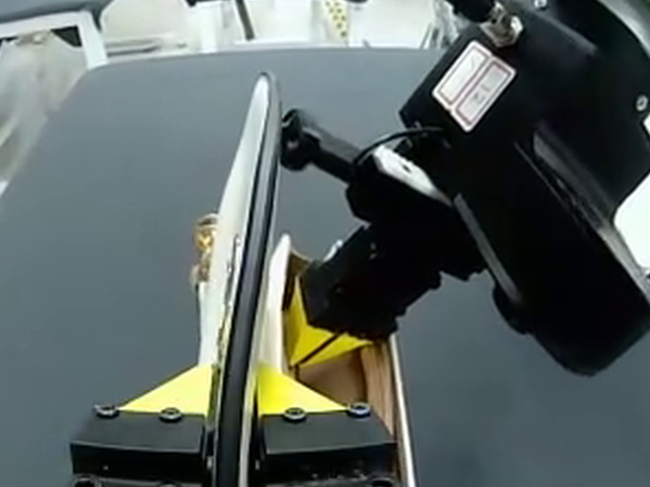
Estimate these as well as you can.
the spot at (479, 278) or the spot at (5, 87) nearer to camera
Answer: spot at (479, 278)
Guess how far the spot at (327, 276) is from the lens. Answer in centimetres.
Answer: 20.4
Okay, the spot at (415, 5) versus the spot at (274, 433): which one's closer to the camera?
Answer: spot at (274, 433)
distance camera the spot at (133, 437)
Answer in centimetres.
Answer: 7.7
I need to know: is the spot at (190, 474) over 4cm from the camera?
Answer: Yes.
